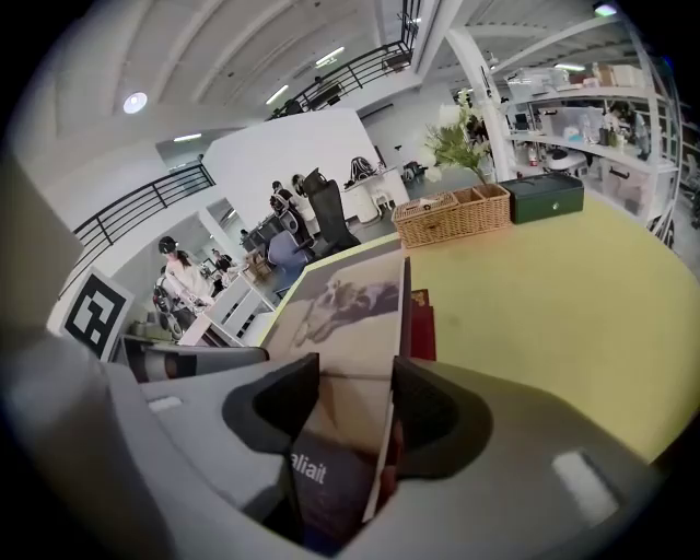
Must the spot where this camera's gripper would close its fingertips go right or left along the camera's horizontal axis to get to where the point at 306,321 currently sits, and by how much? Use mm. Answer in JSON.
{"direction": "left", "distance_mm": 35}

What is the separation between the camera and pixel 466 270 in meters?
0.308

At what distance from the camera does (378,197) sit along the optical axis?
9.613ft

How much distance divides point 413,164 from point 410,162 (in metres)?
0.144

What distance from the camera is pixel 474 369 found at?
0.177 m

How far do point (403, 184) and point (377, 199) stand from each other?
1.801 feet

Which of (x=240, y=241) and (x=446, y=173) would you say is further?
(x=240, y=241)

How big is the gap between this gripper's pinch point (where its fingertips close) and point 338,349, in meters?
0.005

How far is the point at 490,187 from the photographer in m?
0.336

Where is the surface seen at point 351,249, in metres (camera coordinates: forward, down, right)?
(0.660, -0.102, -0.009)

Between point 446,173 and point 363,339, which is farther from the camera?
point 446,173

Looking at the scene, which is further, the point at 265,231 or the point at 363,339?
the point at 265,231

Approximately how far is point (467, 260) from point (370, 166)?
9.948ft

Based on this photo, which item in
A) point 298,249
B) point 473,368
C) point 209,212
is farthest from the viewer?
point 209,212

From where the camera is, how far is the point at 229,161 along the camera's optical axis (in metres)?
2.811

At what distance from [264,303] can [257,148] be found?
3.510 metres

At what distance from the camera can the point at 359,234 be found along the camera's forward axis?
9.158 ft

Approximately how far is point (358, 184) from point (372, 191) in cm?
33.2

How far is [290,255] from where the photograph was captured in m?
1.622

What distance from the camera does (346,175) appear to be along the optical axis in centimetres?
285.0

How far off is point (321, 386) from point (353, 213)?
3580mm

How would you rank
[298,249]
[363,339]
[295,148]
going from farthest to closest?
[295,148]
[298,249]
[363,339]

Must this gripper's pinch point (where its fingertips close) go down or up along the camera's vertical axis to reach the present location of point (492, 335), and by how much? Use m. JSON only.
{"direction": "down", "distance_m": 0.037}

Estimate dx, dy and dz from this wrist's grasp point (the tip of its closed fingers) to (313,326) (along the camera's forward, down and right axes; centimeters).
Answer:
(2.6, -1.0, -2.7)

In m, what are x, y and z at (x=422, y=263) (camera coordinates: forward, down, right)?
(0.394, -0.030, 0.172)

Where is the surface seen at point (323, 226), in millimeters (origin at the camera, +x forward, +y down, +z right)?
(1518, -457, -292)

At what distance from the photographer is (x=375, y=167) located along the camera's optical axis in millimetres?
2690
